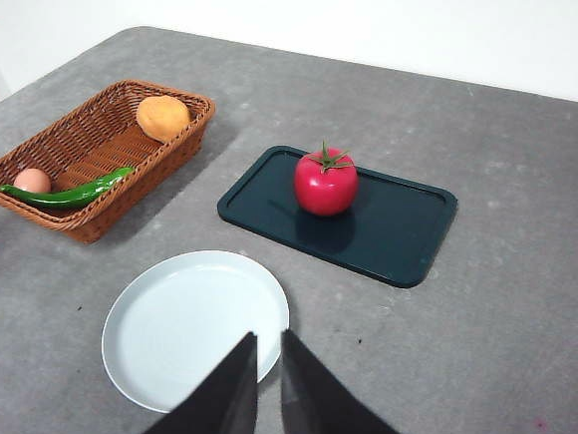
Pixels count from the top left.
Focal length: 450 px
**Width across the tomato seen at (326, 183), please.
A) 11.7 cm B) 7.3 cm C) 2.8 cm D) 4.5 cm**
B

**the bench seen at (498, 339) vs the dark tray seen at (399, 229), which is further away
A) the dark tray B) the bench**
A

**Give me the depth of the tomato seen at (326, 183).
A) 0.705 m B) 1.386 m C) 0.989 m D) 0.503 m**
D

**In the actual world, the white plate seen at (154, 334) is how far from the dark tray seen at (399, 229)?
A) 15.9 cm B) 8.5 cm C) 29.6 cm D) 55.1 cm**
C

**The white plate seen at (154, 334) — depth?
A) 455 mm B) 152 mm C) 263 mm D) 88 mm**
A

